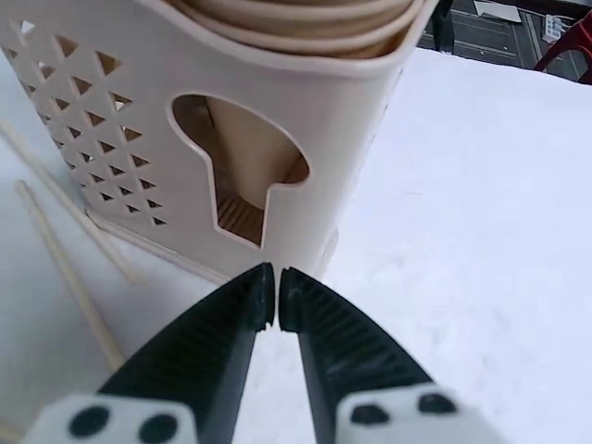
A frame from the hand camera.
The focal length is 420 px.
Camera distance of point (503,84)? From the viewpoint of this photo, point (503,84) is 35.8 cm away.
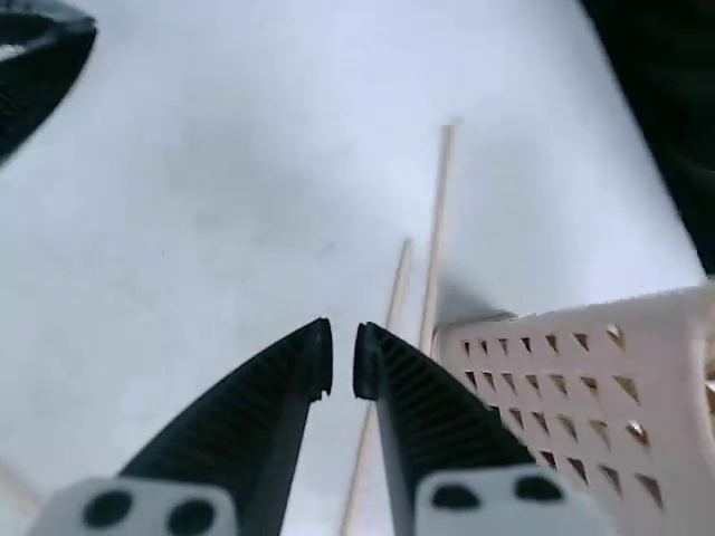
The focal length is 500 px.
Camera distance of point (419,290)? From the viewpoint of this photo, point (419,290) is 28.6 cm away.
